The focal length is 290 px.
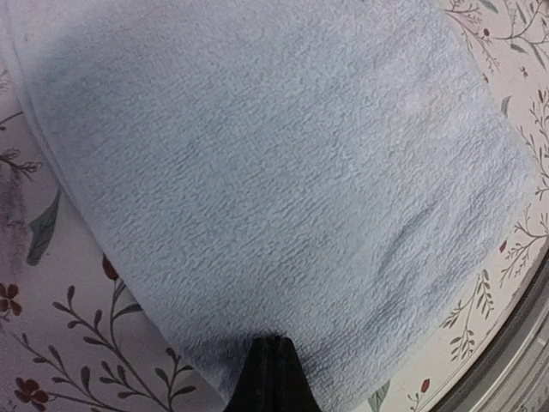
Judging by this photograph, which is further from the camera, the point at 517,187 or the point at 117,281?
the point at 517,187

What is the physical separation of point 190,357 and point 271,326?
0.107 ft

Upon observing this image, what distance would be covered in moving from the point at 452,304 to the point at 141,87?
0.154m

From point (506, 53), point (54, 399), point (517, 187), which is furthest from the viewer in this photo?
point (506, 53)

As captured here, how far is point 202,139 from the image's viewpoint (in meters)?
0.093

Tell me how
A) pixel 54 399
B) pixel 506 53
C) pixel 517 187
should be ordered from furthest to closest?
pixel 506 53
pixel 517 187
pixel 54 399

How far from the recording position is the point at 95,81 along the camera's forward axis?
87 mm

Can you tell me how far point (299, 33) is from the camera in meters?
0.100

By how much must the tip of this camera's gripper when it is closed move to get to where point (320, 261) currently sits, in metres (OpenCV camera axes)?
(0.016, -0.032, 0.003)

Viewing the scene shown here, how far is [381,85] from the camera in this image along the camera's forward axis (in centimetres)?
10.4

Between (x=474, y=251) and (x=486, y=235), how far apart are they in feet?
0.037

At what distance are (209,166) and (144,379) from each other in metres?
0.085

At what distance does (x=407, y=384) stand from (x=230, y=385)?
0.285ft

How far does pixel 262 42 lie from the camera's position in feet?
0.319

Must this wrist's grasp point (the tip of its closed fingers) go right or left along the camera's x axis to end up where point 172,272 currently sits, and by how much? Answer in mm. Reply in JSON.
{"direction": "left", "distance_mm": 33}

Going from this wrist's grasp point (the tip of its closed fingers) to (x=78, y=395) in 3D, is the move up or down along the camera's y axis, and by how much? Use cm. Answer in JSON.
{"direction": "down", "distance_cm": 2.9}

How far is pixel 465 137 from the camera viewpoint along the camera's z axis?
0.112 m

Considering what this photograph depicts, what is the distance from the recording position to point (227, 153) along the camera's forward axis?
0.308ft

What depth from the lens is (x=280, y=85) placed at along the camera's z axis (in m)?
0.097

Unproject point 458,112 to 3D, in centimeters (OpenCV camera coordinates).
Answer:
(8.6, -4.1, 11.2)

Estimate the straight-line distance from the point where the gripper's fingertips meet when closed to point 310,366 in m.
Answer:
0.016

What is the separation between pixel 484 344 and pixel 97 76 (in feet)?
0.853

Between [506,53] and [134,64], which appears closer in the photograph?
[134,64]

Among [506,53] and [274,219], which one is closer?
[274,219]

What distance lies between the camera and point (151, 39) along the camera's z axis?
9.0 cm

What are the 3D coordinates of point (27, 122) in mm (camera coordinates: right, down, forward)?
(-97, -31, 84)

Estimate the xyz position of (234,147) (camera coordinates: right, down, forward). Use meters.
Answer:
(-0.012, -0.018, 0.094)
